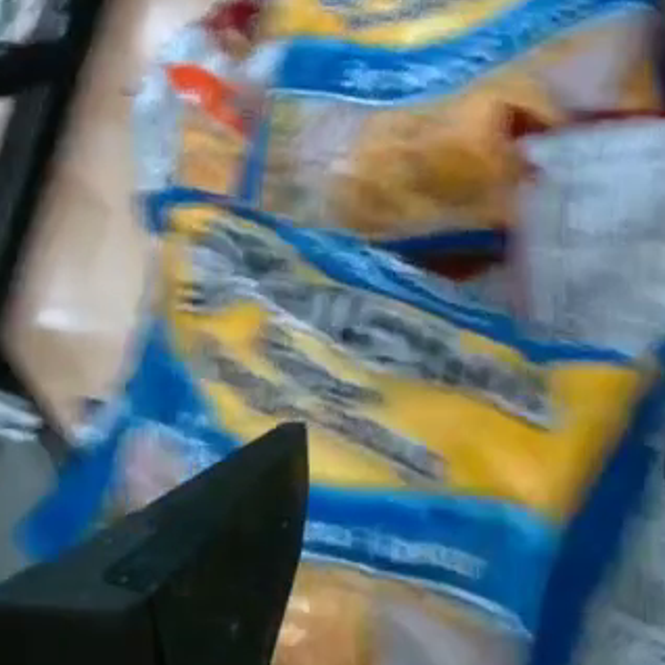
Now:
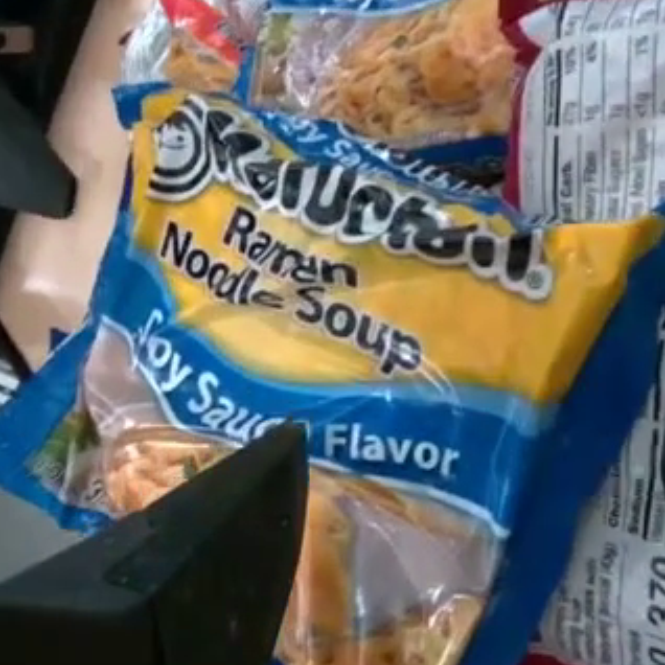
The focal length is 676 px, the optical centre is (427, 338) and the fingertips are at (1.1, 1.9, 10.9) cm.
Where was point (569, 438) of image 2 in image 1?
[586, 544]
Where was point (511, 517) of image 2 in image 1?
[533, 620]
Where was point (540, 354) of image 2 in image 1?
[552, 475]
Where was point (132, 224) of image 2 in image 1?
[169, 333]
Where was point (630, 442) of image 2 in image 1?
[640, 538]
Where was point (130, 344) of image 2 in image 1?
[176, 444]
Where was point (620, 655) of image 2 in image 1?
out of view
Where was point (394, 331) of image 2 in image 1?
[418, 447]
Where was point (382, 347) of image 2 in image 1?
[408, 460]
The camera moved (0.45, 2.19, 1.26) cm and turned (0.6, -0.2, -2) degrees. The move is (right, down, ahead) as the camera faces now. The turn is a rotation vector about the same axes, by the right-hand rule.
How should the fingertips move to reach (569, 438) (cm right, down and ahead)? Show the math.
Match in image 1: (586, 544)
Lens distortion: small
With the camera's turn undone = (586, 544) rotated by (-0.6, 0.2, 2) degrees = (582, 557)
Disparity in y = 557 - 438 = 119 px
Pixels from centre = 557 - 338 = 219 px
Depth = (focal length · move down - pixels from centre · move ahead) / disparity = (676 · 2.19 - 219 · 1.26) / 119 = (1480.44 - 275.94) / 119 = 1204.5 / 119 = 10.1 cm
Right of the camera = (x - centre x) · depth / focal length = (569 - 427) · 10.1 / 676 = 2.1 cm
Down from the camera = (y - centre y) · depth / focal length = (438 - 338) · 10.1 / 676 = 1.5 cm
From the fingertips = (right, down, depth) - fingertips = (2.1, 1.5, 10.1) - (1.1, 1.9, 10.9) = (1.0, -0.4, -0.8) cm
Is that point where the fingertips would close? yes
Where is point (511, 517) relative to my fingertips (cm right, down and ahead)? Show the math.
Match in image 1: (533, 620)
Lens distortion: small
With the camera's turn undone = (533, 620) rotated by (-0.6, 0.2, 2) degrees = (526, 632)
Disparity in y = 632 - 517 = 115 px
Pixels from centre = 632 - 338 = 294 px
Depth = (focal length · move down - pixels from centre · move ahead) / disparity = (676 · 2.19 - 294 · 1.26) / 115 = (1480.44 - 370.44) / 115 = 1110 / 115 = 9.7 cm
Right of the camera = (x - centre x) · depth / focal length = (511 - 427) · 9.7 / 676 = 1.2 cm
Down from the camera = (y - centre y) · depth / focal length = (517 - 338) · 9.7 / 676 = 2.6 cm
From the fingertips = (right, down, depth) - fingertips = (1.2, 2.6, 9.7) - (1.1, 1.9, 10.9) = (0.1, 0.7, -1.2) cm
Is that point where the fingertips would close? yes
